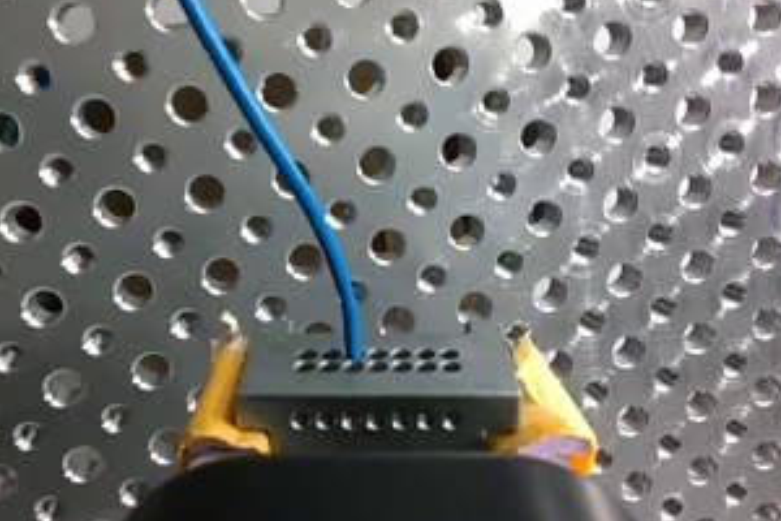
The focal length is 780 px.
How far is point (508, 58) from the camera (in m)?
0.184
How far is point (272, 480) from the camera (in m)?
0.086
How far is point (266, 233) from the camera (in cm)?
18.6
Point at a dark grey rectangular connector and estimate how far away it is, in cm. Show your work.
Position in the image: (425, 397)
Opposite edges: (240, 392), (519, 392)
Apparent size = 519 - 240 = 279 px
True size ≈ 4.3 cm
Depth = focal length · true size / apparent size = 780 · 4.3 / 279 = 12.0 cm
